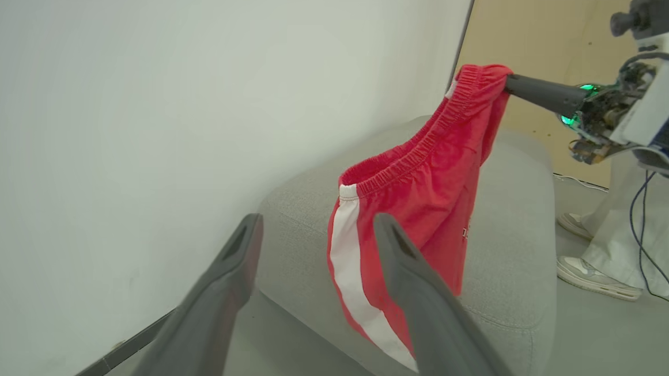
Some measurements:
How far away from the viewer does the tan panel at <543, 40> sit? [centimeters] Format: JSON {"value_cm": 160.4}
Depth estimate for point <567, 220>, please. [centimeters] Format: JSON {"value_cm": 115.5}
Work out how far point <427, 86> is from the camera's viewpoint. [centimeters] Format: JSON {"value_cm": 150.5}
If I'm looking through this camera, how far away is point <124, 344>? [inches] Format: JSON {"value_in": 21.6}
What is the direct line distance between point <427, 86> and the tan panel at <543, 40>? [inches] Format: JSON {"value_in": 29.7}
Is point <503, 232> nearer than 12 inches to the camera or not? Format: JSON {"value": false}
